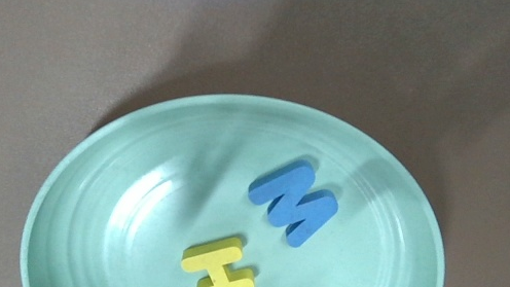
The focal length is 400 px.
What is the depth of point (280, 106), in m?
0.149
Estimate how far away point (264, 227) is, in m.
0.198
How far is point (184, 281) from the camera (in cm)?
21.4
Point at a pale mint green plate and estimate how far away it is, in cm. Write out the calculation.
Pixel: (77, 232)
Edge pixels: (20, 256), (443, 256)
Span in pixels = 443 − 20 = 423 px
Physical span ≈ 19.1 cm
Distance = focal length × physical span ÷ span in pixels = 400 × 19.1 ÷ 423 = 18.1 cm
